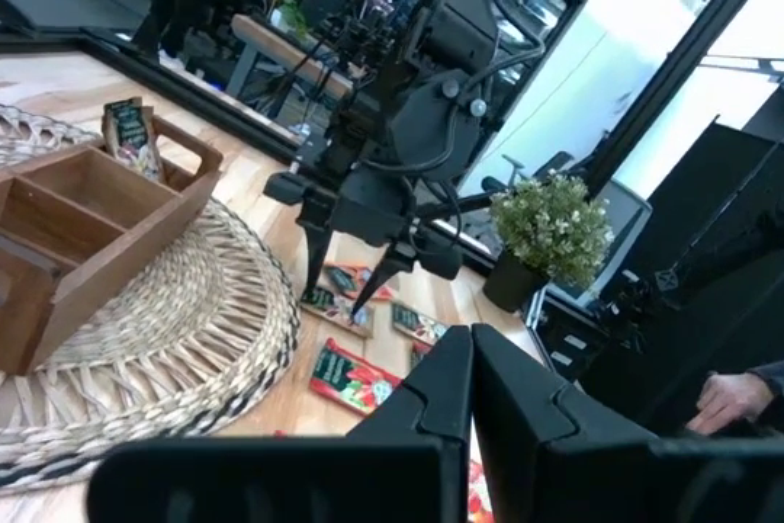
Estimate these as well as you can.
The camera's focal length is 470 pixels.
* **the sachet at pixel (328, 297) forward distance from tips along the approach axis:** 33 cm
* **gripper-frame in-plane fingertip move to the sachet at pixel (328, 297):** left: 11 cm, down: 13 cm
